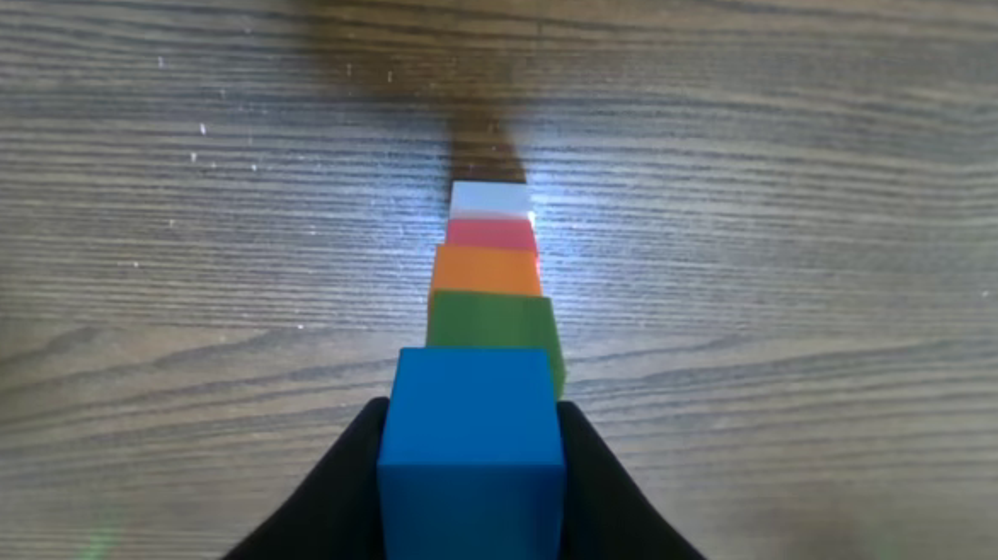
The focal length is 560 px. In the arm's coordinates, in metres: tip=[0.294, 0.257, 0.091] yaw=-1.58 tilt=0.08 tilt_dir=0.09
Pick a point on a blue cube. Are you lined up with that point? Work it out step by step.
Blue cube: pixel (472, 433)
Going straight down, the gripper lands at: (470, 430)
Error right in the image ≈ 0.001 m
Error up in the image ≈ 0.013 m
Image right, in the arm's axes = (cos(yaw), sin(yaw)) = (cos(-1.58), sin(-1.58)) = (-0.009, -1.000)
Image up, in the arm's axes = (-sin(yaw), cos(yaw)) = (1.000, -0.009)
Move = error right × image right + error up × image up = 0.001 × (-0.009, -1.000) + 0.013 × (1.000, -0.009) = (0.013, -0.001) m
Target = tip + move = (0.294, 0.257) + (0.013, -0.001) = (0.307, 0.256) m
Distance to move = √(0.013² + (-0.001)²) = 0.013 m
Lined up (within 0.02 m)? 0.013 < 0.02, so yes
